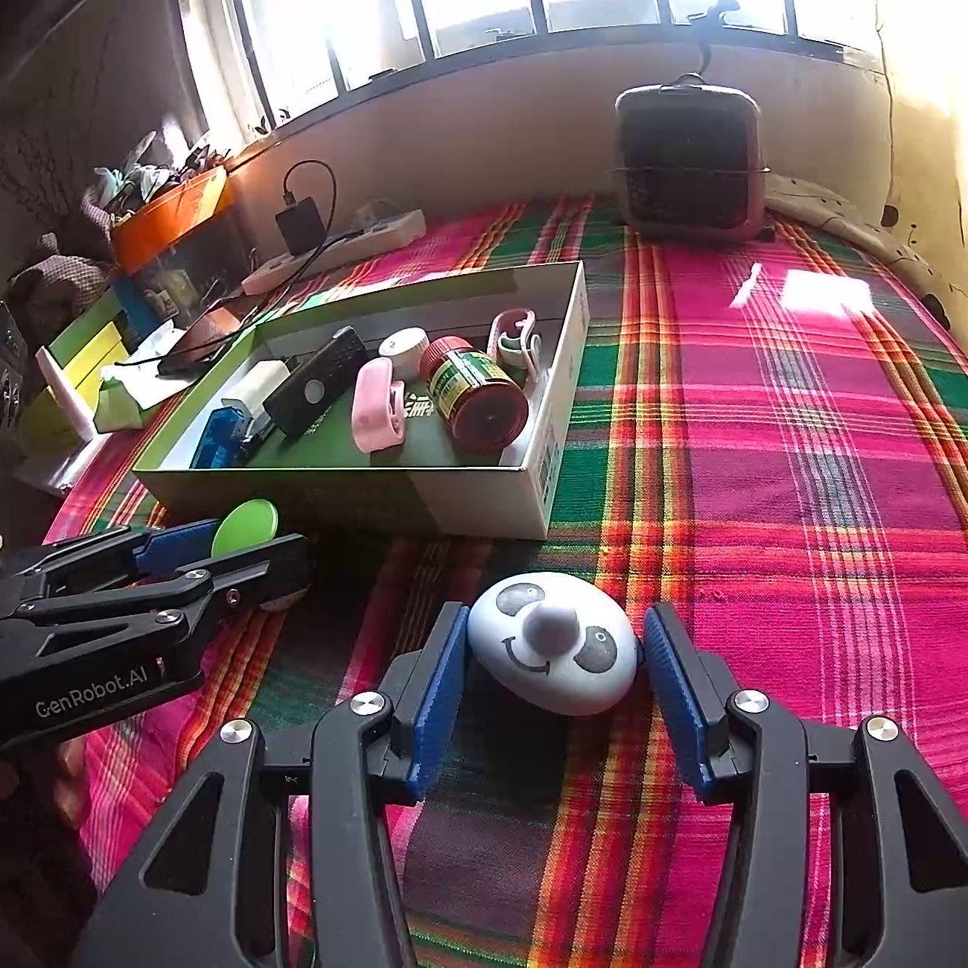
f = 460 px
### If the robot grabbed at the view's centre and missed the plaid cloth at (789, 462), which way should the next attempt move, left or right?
right

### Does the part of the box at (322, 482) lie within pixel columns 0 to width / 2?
yes

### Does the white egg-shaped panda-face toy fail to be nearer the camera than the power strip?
no

